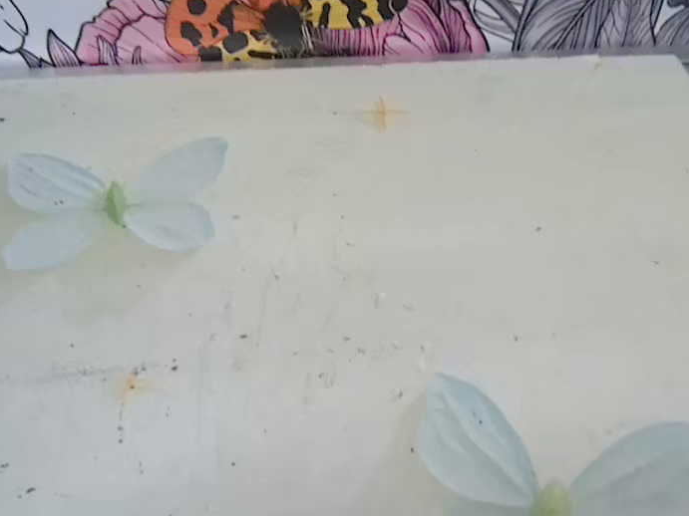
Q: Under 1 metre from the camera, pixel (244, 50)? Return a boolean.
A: True
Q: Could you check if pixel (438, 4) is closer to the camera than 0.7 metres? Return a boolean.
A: True
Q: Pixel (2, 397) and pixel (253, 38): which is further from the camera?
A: Pixel (253, 38)
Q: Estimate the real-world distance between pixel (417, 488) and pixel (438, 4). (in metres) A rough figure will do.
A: Approx. 0.32 metres
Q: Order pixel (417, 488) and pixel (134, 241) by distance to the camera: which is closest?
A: Pixel (417, 488)
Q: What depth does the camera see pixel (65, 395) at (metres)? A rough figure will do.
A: Approx. 0.27 metres
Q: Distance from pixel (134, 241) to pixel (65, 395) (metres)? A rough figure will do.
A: Approx. 0.08 metres
